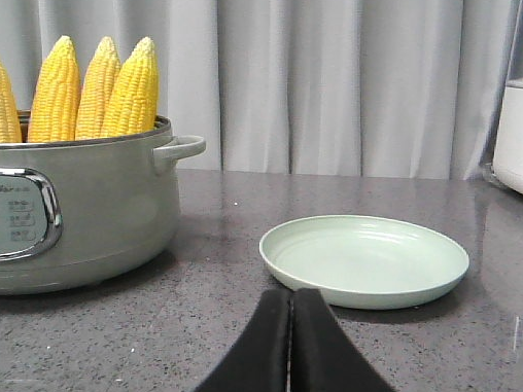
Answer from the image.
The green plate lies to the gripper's right.
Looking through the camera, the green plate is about 0.520 m away.
